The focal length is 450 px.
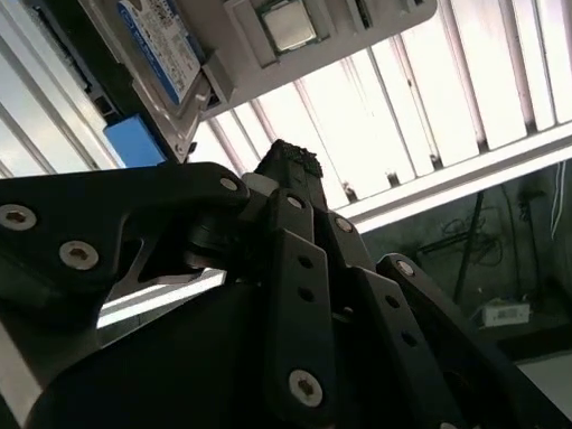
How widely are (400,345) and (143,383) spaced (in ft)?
0.150

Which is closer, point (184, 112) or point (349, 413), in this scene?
point (349, 413)

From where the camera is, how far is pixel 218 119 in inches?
14.59

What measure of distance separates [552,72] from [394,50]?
12.7cm

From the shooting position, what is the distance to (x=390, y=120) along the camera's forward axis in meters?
0.374

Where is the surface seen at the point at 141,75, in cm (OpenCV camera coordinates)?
(-6.9, -6.7, 20.7)

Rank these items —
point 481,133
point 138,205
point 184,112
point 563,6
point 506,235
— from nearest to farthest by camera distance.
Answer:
point 138,205 → point 184,112 → point 563,6 → point 481,133 → point 506,235

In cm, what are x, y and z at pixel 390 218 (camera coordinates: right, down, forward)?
(9.8, 0.4, 42.7)

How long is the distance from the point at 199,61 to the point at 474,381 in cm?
27.6

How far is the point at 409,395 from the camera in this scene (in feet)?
0.238

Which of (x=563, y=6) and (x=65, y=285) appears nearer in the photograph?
(x=65, y=285)

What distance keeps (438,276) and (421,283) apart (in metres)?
1.497

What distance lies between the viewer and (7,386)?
0.216ft

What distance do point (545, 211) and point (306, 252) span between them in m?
1.553

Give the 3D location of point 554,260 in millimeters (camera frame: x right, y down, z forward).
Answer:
(896, 152, 1528)

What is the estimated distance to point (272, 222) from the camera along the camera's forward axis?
109 mm

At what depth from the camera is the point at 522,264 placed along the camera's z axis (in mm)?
1538

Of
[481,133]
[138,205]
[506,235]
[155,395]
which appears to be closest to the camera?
[155,395]

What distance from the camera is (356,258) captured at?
11.8 cm

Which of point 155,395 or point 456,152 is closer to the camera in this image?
point 155,395

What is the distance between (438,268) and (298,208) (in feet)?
4.878

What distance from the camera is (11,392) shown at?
0.065 metres

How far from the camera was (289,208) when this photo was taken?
0.118 m
